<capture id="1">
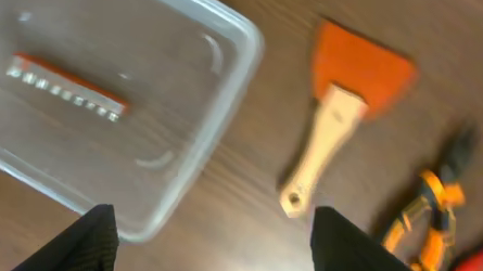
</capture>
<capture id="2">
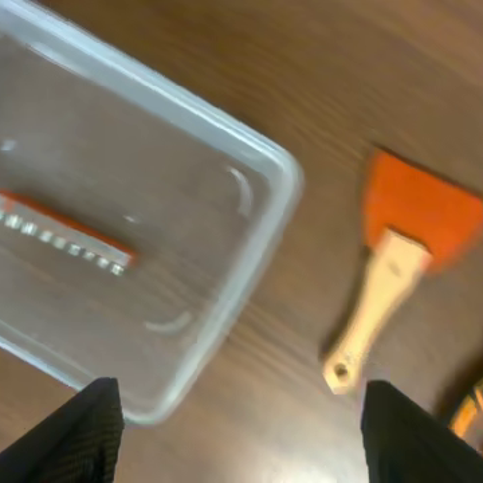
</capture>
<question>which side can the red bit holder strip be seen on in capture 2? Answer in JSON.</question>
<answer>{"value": "left"}</answer>
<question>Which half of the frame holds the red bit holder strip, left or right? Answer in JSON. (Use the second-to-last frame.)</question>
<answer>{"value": "left"}</answer>
